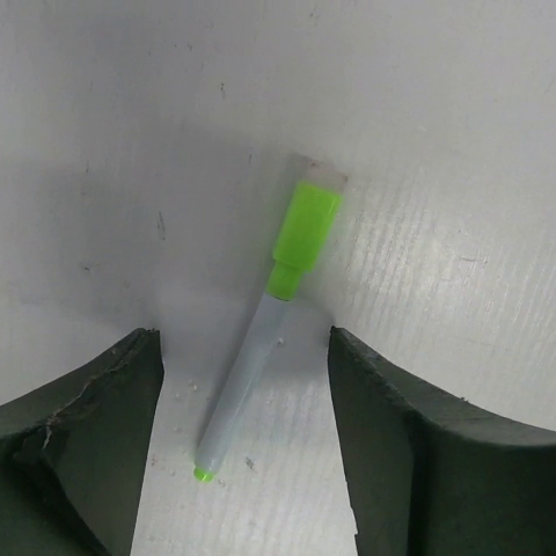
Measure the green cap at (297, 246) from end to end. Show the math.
Real size ≈ 3.5 cm
Opposite edges: (277, 298), (321, 188)
Apparent size = sqrt((321 - 277)^2 + (298 - 188)^2) = 118 px
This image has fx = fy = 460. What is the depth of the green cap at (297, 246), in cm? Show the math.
Depth = focal length * real size / apparent size = 460 * 3.5 / 118 = 13.6 cm
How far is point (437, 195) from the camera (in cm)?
14.0
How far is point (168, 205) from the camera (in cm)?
14.1
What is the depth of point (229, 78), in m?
0.132
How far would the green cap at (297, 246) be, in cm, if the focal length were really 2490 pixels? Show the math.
Depth = focal length * real size / apparent size = 2490 * 3.5 / 118 = 73.9 cm
